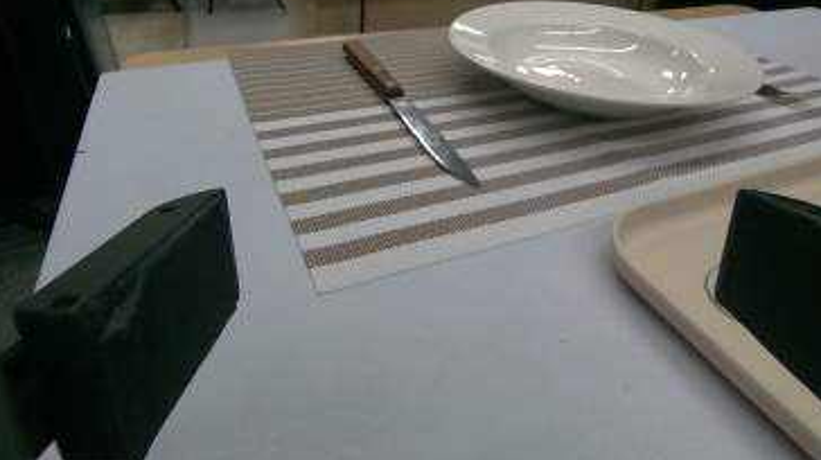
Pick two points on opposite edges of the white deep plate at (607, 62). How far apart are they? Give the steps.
True size: about 19.8 cm
Edge pixels: (450, 39), (760, 84)
Size in the image = sqrt((760 - 450)^2 + (84 - 39)^2) = 313 px
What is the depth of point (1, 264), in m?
1.089
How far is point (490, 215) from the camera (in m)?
0.235
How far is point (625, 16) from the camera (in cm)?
41.8
